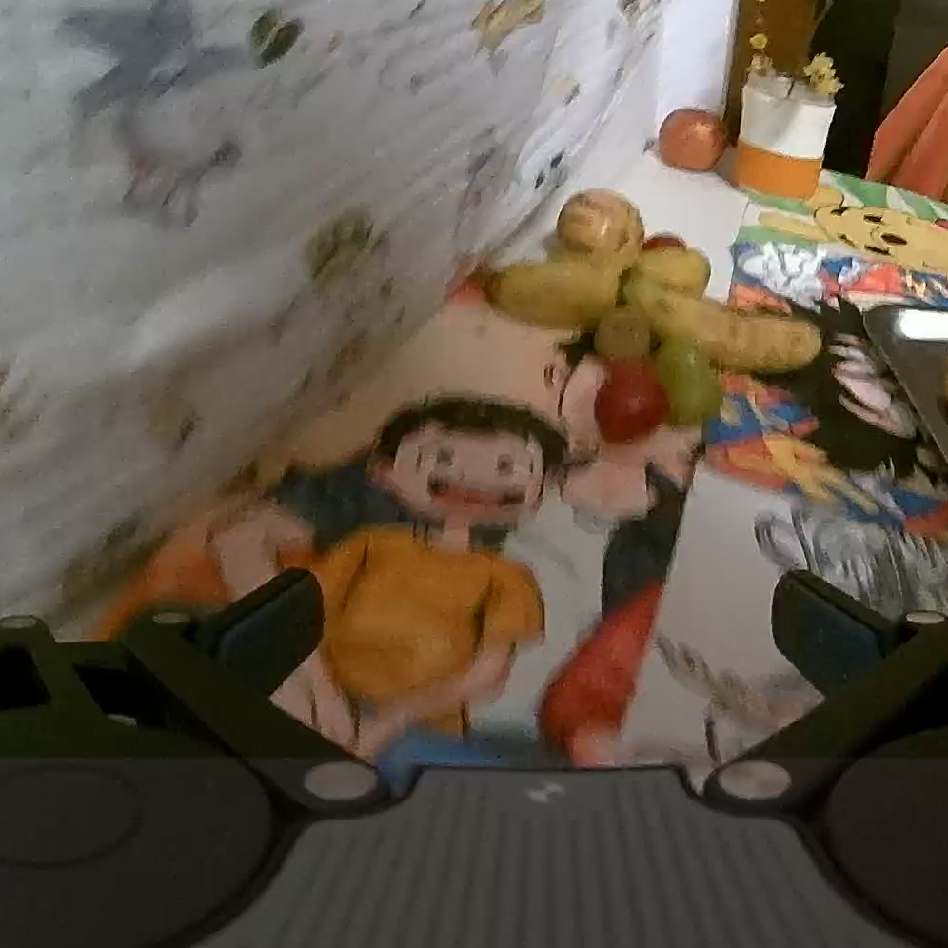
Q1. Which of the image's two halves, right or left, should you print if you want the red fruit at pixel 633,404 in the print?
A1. right

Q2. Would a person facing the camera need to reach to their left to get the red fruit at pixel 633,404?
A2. yes

